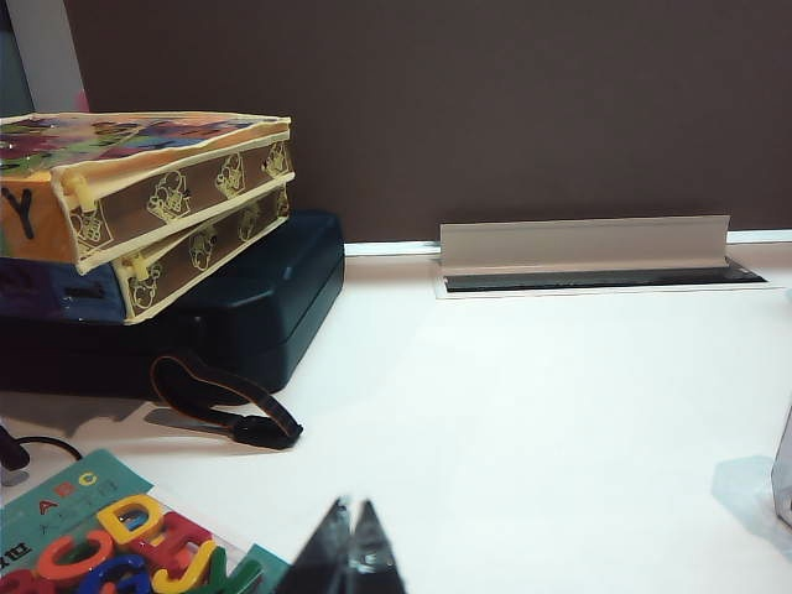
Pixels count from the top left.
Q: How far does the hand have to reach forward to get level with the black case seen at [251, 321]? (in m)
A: Approx. 0.299 metres
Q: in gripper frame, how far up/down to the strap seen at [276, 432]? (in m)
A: Down by 0.201 metres
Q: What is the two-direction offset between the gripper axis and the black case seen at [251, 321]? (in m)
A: Left by 0.111 metres; down by 0.142 metres
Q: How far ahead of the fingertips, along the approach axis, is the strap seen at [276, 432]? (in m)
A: Approx. 0.241 metres
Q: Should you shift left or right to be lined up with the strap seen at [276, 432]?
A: Left
